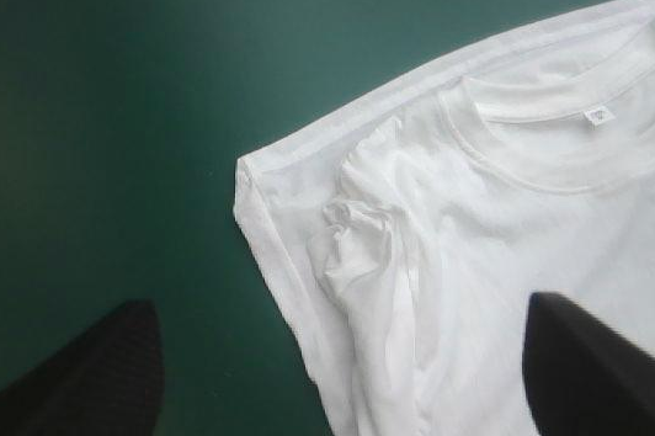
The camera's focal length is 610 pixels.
Please say whether the small label lies to the right of the robot's hand.
Yes.
Which way is the T-shirt @ (557, 157) from the fingertips, left or right, and how far?
14.8 cm to the right.
If the end effector travels 50 cm straight along where it's pointed, does it stop short of the T-shirt @ (557, 157)?
No.
Tell me how much farther the gripper must advance to line up with the small label.
30.0 cm.
